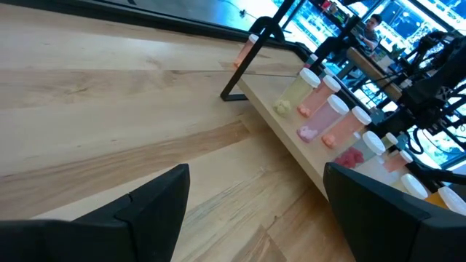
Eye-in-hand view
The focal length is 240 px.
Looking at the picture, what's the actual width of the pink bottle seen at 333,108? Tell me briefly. The width of the pink bottle seen at 333,108 is 0.021m.
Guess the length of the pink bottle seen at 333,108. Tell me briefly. The estimate for the length of the pink bottle seen at 333,108 is 0.065m.
